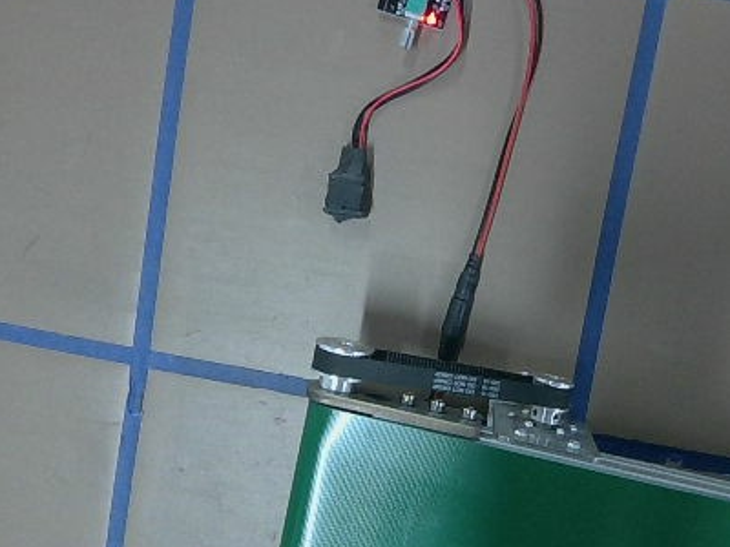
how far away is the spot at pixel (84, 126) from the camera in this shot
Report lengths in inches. Approximately 18.4in.
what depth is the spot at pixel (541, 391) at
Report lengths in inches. Approximately 15.7in.
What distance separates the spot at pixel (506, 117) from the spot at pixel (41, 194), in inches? Approximately 10.1in.
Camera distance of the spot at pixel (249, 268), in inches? Approximately 18.1in.
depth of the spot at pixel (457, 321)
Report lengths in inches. Approximately 17.3in.
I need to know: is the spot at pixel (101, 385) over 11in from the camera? Yes.
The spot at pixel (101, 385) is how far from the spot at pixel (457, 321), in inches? Approximately 7.9in.
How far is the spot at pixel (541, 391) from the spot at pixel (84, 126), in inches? Approximately 11.0in.
